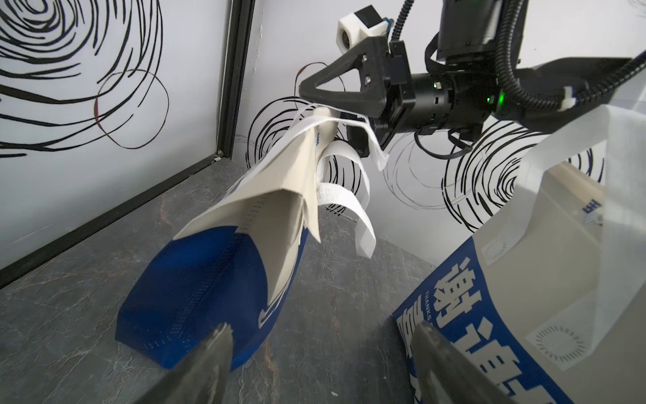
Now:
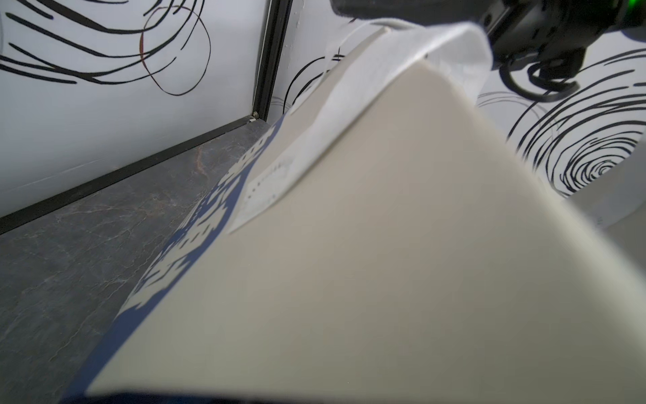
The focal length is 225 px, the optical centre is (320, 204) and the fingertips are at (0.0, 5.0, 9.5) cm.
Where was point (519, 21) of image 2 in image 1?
[409, 112]
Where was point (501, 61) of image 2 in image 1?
[416, 128]
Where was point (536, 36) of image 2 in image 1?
[435, 117]
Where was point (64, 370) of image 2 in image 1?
out of view
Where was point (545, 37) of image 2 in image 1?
[443, 118]
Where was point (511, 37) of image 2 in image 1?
[413, 114]
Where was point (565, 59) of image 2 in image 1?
[470, 129]
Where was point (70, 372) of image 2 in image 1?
out of view
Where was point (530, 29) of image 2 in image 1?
[429, 113]
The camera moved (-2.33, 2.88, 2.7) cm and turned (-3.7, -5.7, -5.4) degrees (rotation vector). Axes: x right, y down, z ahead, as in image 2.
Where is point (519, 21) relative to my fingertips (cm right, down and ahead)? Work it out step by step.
Match in image 1: (409, 112)
Lens distortion: small
With the camera's turn undone = (409, 112) rotated by (3.7, 5.7, 5.4) degrees = (449, 100)
Parallax in y = 100 - 21 = 79 px
Pixels from centre = 100 - 204 = -104 px
Depth = (focal length * move down - pixels from centre * move ahead) / parallax = (225 * 2.88 - (-104) * 2.7) / 79 = (648 - (-280.8)) / 79 = 928.8 / 79 = 11.8 cm
Right of the camera ~ 10.4 cm
Down from the camera ~ -9.0 cm
From the fingertips = (right, down, depth) - fingertips = (10.4, -9.0, 11.8) - (0.0, 5.0, 9.5) = (10.4, -14.0, 2.3) cm
Would closing now pinch that exact spot? no
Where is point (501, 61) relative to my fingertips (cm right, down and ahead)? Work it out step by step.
Match in image 1: (416, 128)
Lens distortion: small
With the camera's turn undone = (416, 128) rotated by (3.7, 5.7, 5.4) degrees = (455, 118)
Parallax in y = 118 - 61 = 57 px
Pixels from centre = 118 - 204 = -86 px
Depth = (focal length * move down - pixels from centre * move ahead) / parallax = (225 * 2.88 - (-86) * 2.7) / 57 = (648 - (-232.2)) / 57 = 880.2 / 57 = 15.4 cm
Right of the camera ~ 12.4 cm
Down from the camera ~ -9.2 cm
From the fingertips = (right, down, depth) - fingertips = (12.4, -9.2, 15.4) - (0.0, 5.0, 9.5) = (12.4, -14.2, 5.9) cm
Would closing now pinch that exact spot? no
